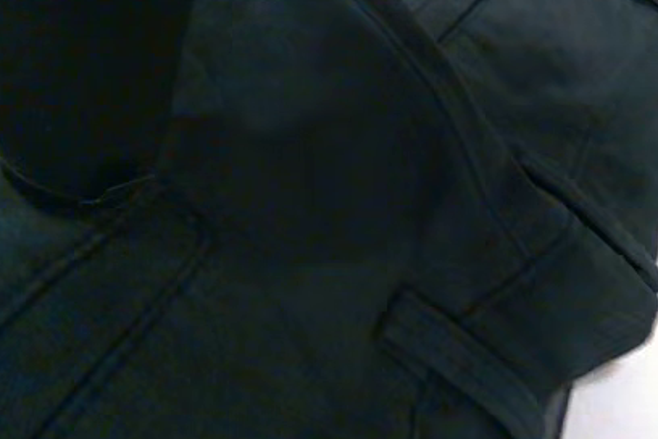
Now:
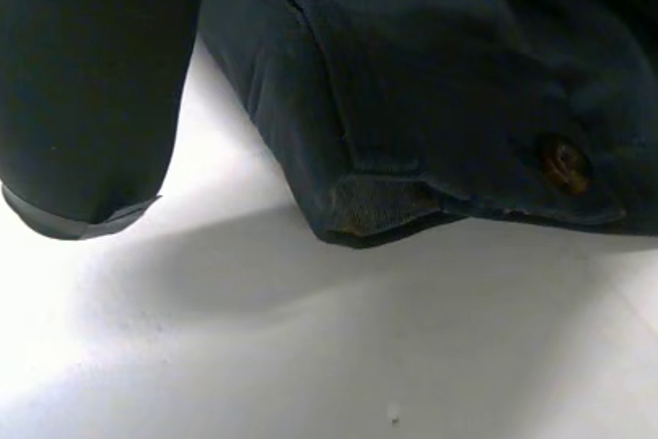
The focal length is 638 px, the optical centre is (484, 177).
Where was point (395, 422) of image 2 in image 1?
hidden
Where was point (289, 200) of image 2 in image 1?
hidden
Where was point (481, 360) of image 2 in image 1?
hidden
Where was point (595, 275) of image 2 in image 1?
hidden
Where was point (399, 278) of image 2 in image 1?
hidden
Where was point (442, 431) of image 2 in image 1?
out of view
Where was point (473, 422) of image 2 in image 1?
out of view
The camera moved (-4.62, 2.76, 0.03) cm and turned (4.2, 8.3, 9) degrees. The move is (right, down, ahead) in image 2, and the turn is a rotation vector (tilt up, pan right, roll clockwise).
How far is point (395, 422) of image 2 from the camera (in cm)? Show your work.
Same point in image 1: hidden, so can't triangulate
Estimated depth ≈ 13.0 cm
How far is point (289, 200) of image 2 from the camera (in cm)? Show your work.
Same point in image 1: hidden, so can't triangulate
Estimated depth ≈ 15.6 cm
